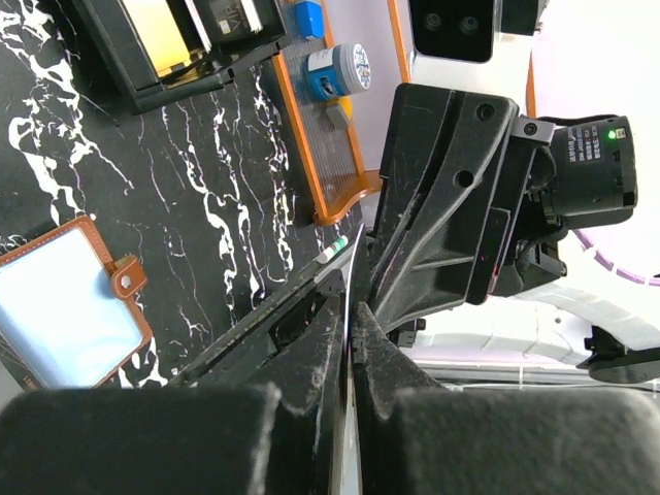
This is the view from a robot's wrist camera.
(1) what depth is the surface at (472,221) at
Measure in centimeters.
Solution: 21 centimeters
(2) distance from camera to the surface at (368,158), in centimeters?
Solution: 75 centimeters
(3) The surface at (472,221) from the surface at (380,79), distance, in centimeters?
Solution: 60 centimeters
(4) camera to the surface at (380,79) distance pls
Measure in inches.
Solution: 29 inches
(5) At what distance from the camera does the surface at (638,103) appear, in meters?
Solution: 0.60 meters
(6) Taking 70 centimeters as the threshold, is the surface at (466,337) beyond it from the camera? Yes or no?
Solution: No
